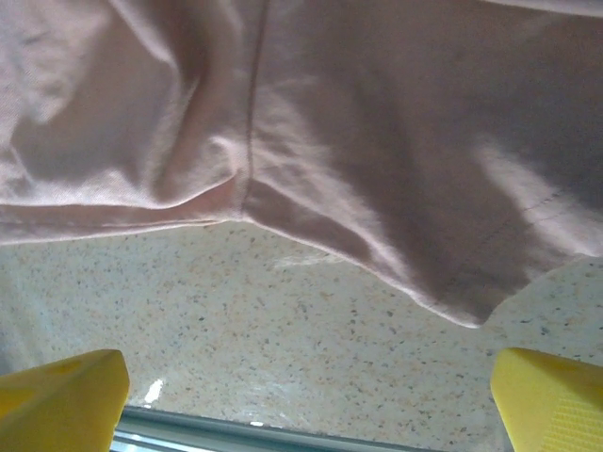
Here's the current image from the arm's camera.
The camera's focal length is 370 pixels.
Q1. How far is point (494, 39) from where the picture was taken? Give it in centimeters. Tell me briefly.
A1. In camera coordinates, point (494, 39) has a depth of 11.3 centimeters.

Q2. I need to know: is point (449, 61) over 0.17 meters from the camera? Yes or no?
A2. No

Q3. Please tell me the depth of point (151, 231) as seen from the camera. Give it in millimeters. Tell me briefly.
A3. The distance from the camera to point (151, 231) is 220 millimeters.

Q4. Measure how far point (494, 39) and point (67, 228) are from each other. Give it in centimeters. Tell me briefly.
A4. distance from point (494, 39) to point (67, 228) is roughly 26.5 centimeters

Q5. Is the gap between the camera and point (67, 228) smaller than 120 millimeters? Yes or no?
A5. No

